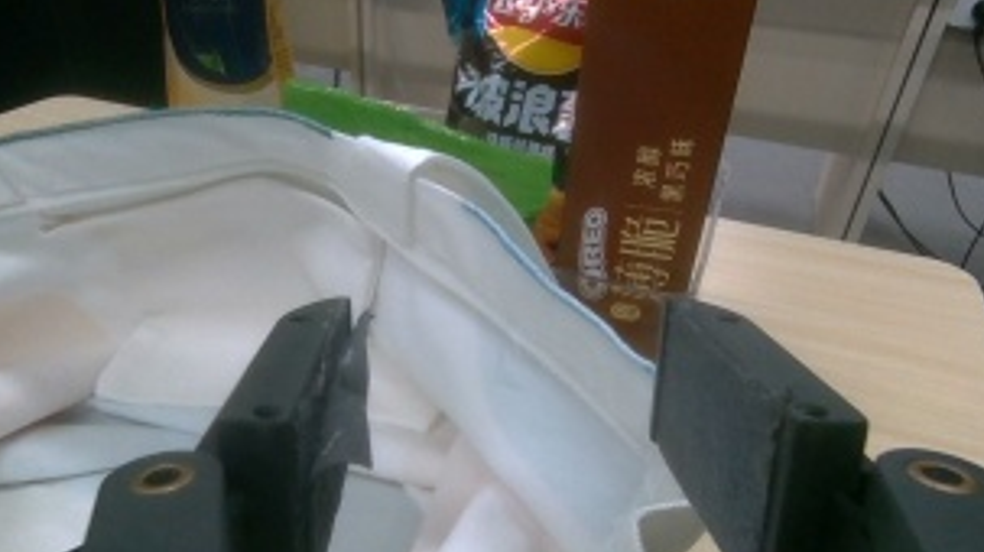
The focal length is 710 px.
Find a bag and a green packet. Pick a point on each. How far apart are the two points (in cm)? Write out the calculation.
Bag: at (24, 293), depth ≈ 30.6 cm
Green packet: at (339, 108), depth ≈ 27.7 cm
Difference in the image plane ≈ 15.9 cm
Depth difference = 30.6 - 27.7 = 2.9 cm
Distance = √(difference in the image plane² + depth difference²) = √(15.9² + 2.9²) = 16.2 cm
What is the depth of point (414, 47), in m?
1.674
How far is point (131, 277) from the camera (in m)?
0.315
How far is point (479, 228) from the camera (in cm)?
17.9
